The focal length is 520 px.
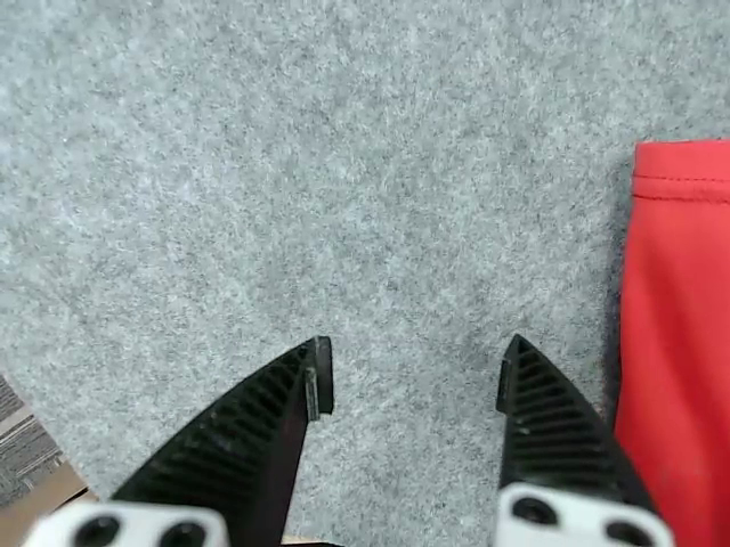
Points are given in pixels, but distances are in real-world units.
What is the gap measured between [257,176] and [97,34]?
79 mm

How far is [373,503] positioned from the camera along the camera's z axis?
217mm

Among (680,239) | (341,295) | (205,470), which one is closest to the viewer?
(205,470)

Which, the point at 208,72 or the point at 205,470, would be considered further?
the point at 208,72

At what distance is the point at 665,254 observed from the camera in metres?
0.177

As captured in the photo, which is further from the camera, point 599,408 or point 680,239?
point 599,408

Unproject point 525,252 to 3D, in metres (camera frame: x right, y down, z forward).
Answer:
(0.068, -0.006, 0.204)

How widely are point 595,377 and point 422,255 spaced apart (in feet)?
0.281

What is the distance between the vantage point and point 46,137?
203 millimetres

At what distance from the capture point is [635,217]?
18.7cm

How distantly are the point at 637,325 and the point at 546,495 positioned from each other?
0.447ft

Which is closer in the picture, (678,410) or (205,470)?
(205,470)

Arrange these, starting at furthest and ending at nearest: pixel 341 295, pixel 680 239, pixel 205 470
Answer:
pixel 341 295
pixel 680 239
pixel 205 470

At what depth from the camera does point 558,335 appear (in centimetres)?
20.8

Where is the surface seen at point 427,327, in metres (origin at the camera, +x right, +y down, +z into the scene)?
(0.030, 0.024, 0.208)

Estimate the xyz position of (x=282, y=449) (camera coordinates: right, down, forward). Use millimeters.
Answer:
(-13, 35, 100)

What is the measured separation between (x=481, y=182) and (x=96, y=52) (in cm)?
15.5

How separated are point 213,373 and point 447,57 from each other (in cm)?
15.5

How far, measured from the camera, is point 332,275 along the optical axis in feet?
0.679

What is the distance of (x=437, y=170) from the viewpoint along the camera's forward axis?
0.201 meters

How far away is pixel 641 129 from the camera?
0.197 meters

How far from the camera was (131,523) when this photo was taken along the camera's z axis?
71mm

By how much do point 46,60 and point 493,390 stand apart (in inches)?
8.55
